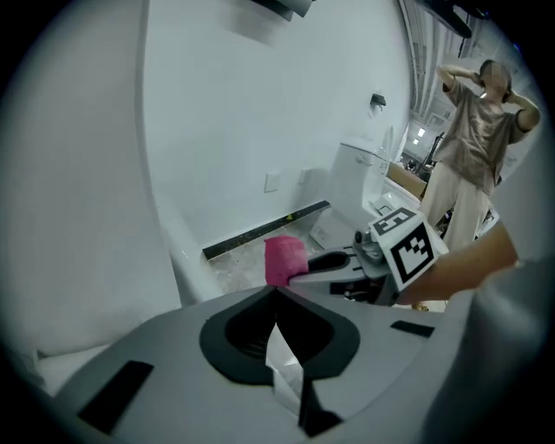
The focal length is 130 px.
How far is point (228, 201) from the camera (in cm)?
50.0
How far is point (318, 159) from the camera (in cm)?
70.8
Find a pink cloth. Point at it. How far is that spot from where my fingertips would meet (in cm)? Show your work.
Where the fingertips would meet: pixel (284, 282), depth: about 11.0 cm
Pink cloth: pixel (286, 259), depth: about 19.0 cm
Ahead = object depth - fingertip depth = 19.0 - 11.0 = 8.0 cm
Right of the fingertips: about 0.9 cm
Down from the fingertips: about 0.2 cm
Distance = sqrt(ahead^2 + right^2 + down^2) = sqrt(8.0^2 + 0.9^2 + 0.2^2) = 8.1 cm
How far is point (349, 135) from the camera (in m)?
0.764
